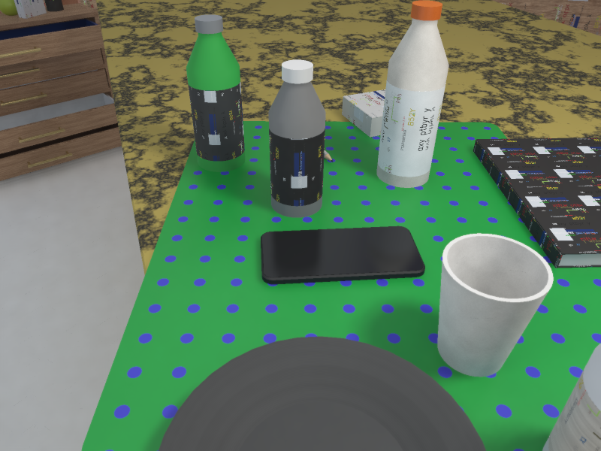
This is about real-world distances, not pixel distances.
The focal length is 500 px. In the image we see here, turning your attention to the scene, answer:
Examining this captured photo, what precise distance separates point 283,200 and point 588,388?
1.105 feet

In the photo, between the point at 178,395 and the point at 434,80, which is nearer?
the point at 178,395

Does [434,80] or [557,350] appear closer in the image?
[557,350]

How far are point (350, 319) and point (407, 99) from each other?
0.252 metres

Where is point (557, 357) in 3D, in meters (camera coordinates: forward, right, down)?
(0.393, 0.200, 0.103)

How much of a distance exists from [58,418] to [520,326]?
1071 mm

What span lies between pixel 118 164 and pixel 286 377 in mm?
1835

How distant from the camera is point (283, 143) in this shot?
49.7 cm

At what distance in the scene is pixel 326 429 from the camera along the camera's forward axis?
1.104 feet

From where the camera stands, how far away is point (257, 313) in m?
0.428

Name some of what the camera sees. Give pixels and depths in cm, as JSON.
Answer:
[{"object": "phone", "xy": [339, 255], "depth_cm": 48.0}, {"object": "cup", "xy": [481, 316], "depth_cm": 33.3}, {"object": "bottle", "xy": [215, 98], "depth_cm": 57.0}]

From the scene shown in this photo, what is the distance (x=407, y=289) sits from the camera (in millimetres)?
455

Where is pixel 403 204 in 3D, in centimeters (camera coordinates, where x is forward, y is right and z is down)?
(56.9, 11.7, -2.4)

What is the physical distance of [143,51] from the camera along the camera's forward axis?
102.7 centimetres

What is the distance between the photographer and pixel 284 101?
0.482m

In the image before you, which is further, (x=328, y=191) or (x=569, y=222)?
(x=328, y=191)

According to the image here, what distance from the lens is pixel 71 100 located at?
2.087 meters

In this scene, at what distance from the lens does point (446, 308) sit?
358 mm
